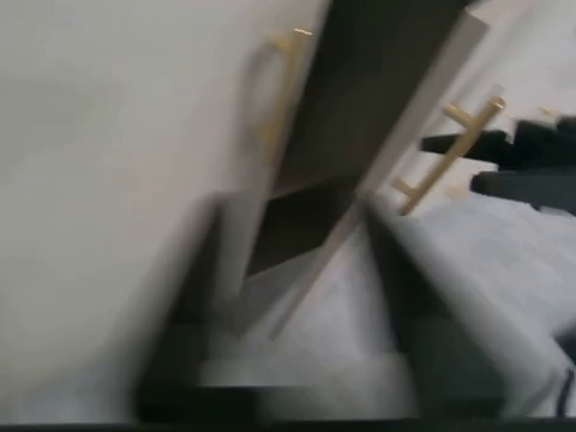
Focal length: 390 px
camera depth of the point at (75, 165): 11 in.
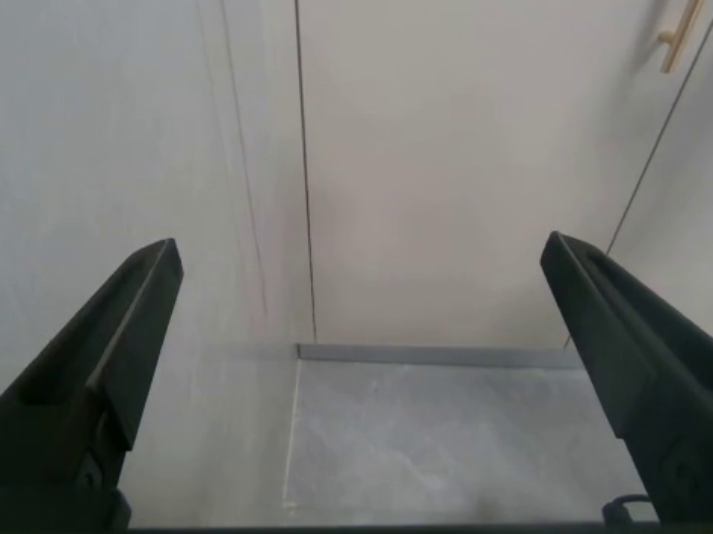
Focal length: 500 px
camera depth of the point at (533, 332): 30 in.
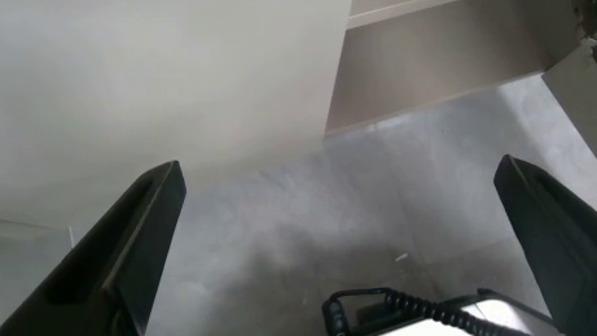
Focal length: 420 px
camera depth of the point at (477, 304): 17 in.
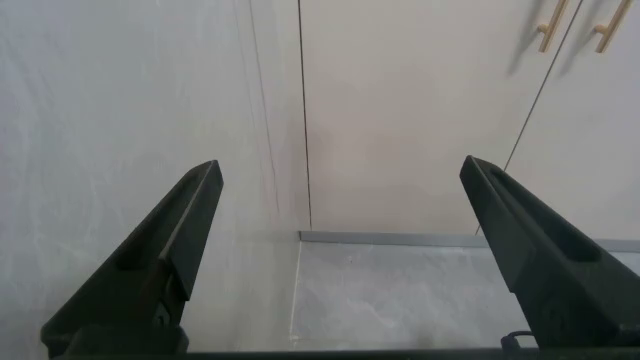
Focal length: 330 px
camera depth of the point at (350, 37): 19 in.
